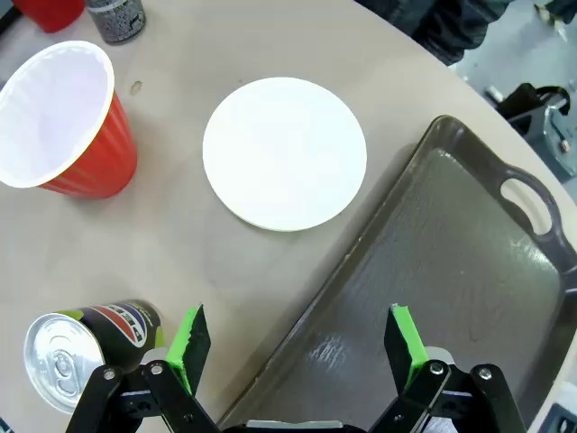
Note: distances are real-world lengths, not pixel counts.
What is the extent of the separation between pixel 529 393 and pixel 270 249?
0.324m

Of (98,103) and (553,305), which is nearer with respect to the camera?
(98,103)

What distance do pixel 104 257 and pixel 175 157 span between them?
102 mm

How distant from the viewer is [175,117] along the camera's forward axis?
260 mm

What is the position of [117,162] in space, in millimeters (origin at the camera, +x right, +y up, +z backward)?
(-121, 42, -201)

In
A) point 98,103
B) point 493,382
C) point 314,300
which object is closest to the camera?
point 493,382

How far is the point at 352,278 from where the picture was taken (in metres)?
0.254

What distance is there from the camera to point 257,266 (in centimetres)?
25.0

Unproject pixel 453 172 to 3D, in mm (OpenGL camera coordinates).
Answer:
(152, 49, -284)

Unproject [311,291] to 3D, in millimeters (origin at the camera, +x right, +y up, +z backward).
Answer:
(14, -53, -252)

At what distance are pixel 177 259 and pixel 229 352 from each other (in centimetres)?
8.3

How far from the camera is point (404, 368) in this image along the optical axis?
10.0 cm

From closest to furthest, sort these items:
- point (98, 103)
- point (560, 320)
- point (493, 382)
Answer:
point (493, 382) < point (98, 103) < point (560, 320)

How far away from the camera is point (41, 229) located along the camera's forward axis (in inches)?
9.01

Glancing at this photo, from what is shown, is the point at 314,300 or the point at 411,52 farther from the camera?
the point at 411,52

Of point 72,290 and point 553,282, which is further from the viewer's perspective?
point 553,282

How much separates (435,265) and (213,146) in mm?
205

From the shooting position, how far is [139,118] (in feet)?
0.839

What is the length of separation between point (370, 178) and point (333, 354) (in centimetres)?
15.0

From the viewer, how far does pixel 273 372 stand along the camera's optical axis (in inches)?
9.20

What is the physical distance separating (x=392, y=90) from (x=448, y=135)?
70 millimetres

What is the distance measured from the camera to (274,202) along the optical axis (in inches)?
8.29

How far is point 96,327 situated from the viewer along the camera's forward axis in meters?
0.133
